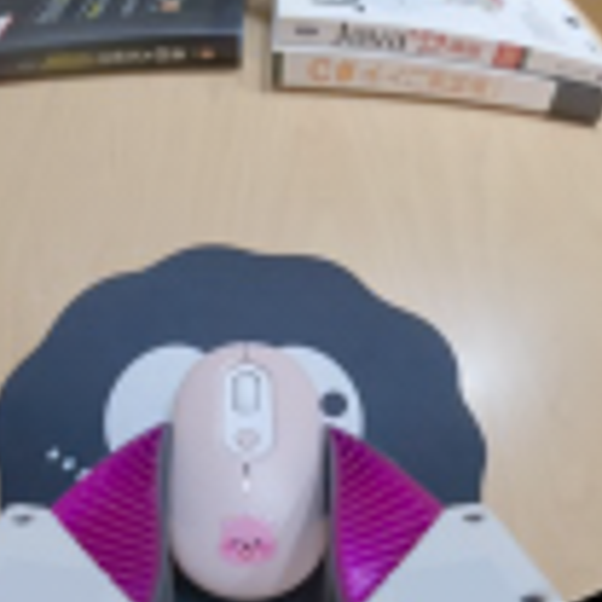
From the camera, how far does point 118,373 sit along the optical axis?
218mm

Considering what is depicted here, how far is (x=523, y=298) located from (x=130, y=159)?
243mm

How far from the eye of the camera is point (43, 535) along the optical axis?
9.1cm

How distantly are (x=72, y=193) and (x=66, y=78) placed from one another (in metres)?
0.12

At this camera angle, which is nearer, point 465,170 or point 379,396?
point 379,396

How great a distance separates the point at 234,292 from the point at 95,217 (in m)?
0.09

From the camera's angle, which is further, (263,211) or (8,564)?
(263,211)

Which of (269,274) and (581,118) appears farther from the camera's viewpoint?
(581,118)

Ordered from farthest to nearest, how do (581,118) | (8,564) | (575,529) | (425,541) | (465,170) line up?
(581,118) → (465,170) → (575,529) → (425,541) → (8,564)

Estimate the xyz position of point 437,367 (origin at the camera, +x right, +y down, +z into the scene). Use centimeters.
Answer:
(6.4, 3.2, 23.3)

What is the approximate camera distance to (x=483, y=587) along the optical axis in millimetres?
80

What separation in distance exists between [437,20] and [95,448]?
0.33 m

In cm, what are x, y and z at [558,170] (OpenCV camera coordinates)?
(18.3, -8.4, 31.3)

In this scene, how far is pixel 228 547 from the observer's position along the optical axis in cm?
13.7

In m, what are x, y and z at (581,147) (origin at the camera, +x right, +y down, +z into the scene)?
(0.218, -0.108, 0.330)

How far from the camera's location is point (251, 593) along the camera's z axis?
138 millimetres

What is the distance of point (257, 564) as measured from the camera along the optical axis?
13.6 centimetres

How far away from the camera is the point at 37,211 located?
0.26 meters

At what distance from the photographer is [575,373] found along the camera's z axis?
0.24m

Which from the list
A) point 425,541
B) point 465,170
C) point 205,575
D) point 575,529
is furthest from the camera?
point 465,170

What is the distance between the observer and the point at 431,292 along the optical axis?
257 millimetres

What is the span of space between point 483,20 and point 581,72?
0.285 ft

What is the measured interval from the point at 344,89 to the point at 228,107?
0.272ft
